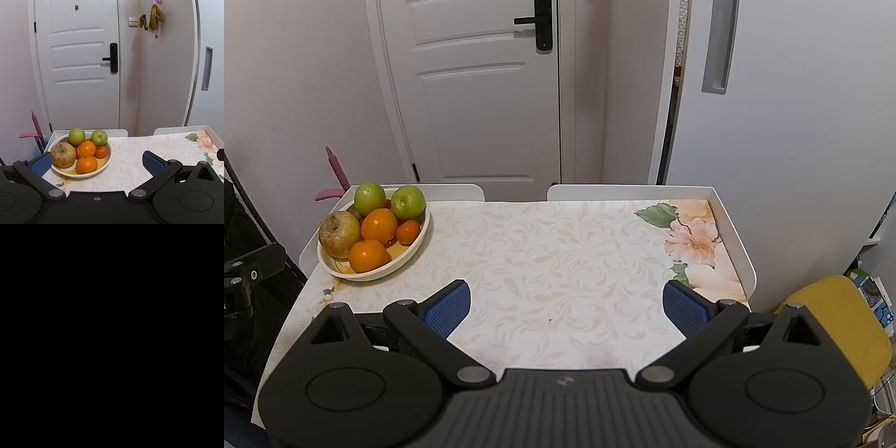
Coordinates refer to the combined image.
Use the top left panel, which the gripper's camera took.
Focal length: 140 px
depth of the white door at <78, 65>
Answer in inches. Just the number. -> 47.7
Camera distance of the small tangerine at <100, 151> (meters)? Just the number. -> 0.405
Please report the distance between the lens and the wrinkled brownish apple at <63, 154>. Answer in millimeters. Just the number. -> 345
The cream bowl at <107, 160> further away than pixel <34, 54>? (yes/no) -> no
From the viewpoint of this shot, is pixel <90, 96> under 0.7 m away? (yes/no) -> no
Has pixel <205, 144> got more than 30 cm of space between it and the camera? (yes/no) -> yes
